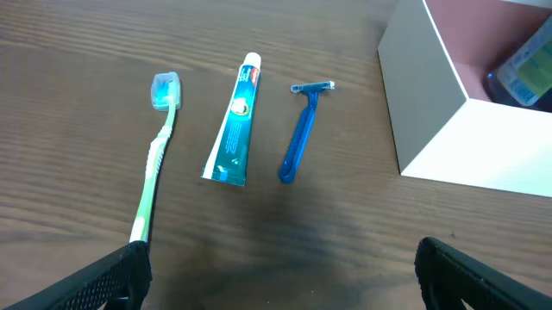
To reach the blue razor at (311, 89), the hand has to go right.
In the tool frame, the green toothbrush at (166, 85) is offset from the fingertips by 10.2 cm left, 1.7 cm up and 18.8 cm forward.
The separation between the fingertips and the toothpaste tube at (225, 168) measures 13.2 cm.
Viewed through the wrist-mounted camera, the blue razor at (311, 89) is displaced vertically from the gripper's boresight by 0.7 cm up.
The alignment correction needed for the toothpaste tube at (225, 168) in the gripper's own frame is 4.0 cm left and 3.3 cm down.
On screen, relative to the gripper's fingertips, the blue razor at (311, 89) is higher.
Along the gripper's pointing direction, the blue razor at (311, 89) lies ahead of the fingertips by 21.6 cm.
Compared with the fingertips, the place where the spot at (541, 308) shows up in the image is lower.
